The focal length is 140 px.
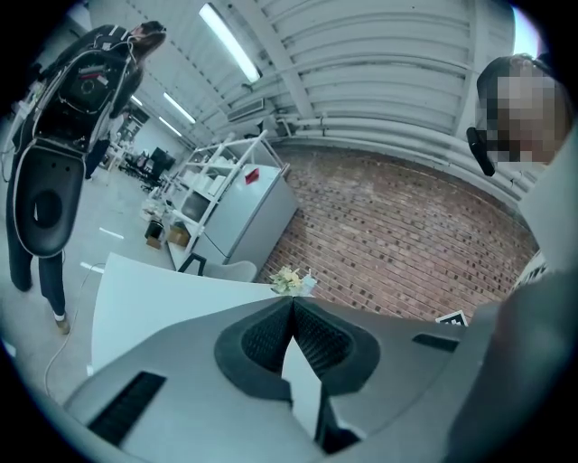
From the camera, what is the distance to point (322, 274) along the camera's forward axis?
1237mm

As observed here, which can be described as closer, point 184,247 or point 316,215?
point 316,215

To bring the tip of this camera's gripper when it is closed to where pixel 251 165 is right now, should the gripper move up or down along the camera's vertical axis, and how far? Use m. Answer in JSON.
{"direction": "up", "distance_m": 0.700}

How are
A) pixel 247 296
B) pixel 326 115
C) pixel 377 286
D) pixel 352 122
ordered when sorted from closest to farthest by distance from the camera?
pixel 247 296 → pixel 377 286 → pixel 352 122 → pixel 326 115

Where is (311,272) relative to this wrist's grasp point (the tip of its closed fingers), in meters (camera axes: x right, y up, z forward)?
(0.197, -0.368, 1.178)

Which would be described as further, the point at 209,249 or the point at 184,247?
the point at 184,247

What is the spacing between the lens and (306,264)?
4.382ft

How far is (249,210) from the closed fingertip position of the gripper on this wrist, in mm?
1037

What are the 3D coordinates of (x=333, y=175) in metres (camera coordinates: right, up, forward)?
(0.540, 0.667, 1.584)

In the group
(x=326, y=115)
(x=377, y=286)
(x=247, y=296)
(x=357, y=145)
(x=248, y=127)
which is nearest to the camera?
(x=247, y=296)

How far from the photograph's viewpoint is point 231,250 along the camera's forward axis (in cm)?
102.6

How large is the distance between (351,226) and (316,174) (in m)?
0.862

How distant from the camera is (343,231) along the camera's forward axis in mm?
1300

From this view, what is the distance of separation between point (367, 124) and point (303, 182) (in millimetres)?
1022

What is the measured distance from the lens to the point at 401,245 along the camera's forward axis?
1023mm

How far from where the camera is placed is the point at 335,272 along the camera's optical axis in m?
1.194

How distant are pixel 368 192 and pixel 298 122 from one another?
1341 millimetres

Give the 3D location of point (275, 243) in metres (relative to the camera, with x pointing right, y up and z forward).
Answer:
(-0.166, -0.165, 1.570)

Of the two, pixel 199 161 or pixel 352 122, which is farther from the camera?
pixel 199 161

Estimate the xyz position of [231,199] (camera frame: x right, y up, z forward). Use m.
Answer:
(-0.558, 0.288, 1.224)

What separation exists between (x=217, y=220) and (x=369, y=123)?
186.9 centimetres

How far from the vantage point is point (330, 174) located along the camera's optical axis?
1620 millimetres

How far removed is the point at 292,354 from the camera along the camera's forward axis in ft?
1.051

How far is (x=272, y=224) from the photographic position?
4.274 feet

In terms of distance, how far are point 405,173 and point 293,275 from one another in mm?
1641

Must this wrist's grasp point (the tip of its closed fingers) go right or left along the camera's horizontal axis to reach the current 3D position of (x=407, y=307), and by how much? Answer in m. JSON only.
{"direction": "right", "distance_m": 0.963}

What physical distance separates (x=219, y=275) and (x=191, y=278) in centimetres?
50.6
